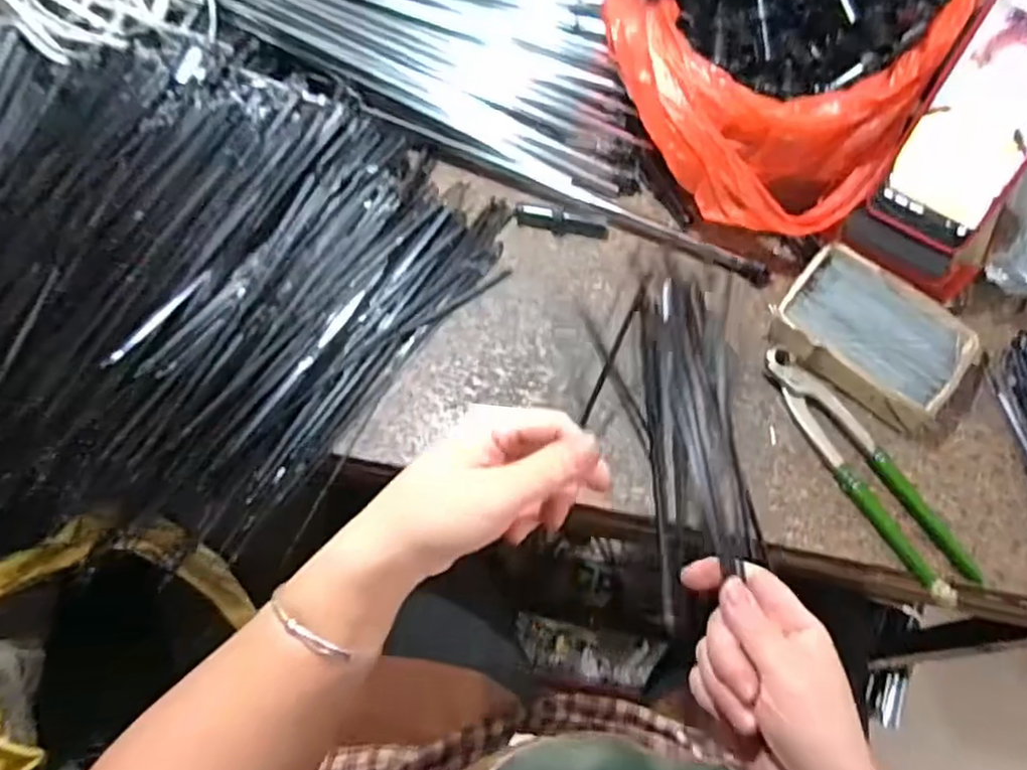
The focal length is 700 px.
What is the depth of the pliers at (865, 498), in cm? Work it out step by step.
Edges: (766, 351), (954, 589)
Physical span across the view ≈ 21.1 cm
Span in pixels = √((954 - 766)² + (589 - 351)²) = 303 px
Depth = focal length × physical span / span in pixels = 700 × 21.1 / 303 = 48.7 cm
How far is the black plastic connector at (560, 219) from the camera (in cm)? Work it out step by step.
Edges: (512, 213), (608, 232)
Physical span across the view ≈ 7.8 cm
Span in pixels = √((608 - 512)² + (232 - 213)²) = 98 px
Depth = focal length × physical span / span in pixels = 700 × 7.8 / 98 = 55.7 cm
